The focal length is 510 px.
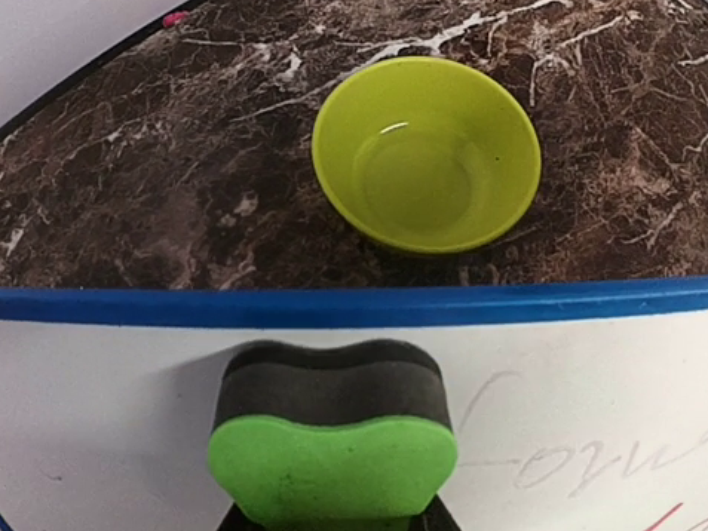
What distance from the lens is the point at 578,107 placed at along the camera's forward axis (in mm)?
312

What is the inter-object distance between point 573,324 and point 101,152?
1.010ft

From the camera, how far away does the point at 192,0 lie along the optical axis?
0.358 meters

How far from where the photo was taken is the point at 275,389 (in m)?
0.077

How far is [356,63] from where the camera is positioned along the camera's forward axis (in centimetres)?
32.3

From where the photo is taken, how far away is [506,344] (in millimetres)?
92

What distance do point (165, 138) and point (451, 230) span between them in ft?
0.614

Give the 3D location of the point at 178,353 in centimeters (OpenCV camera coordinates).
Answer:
(-3.3, 1.7, 9.1)

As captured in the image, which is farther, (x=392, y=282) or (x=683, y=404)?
(x=392, y=282)

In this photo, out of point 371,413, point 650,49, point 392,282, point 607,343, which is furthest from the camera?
point 650,49

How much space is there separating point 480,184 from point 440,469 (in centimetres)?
22.3

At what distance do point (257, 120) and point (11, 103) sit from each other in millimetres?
211

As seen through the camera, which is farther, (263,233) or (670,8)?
(670,8)

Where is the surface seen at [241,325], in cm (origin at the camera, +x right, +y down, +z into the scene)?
(-2.0, 1.1, 8.8)

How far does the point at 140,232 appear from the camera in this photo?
282mm

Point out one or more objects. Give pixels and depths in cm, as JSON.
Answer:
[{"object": "whiteboard", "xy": [73, 402], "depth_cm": 9.9}, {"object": "green bowl", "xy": [428, 156], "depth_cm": 28.6}, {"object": "green eraser", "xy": [331, 453], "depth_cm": 7.2}]

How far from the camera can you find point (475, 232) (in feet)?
0.839

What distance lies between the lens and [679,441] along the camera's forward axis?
0.106m
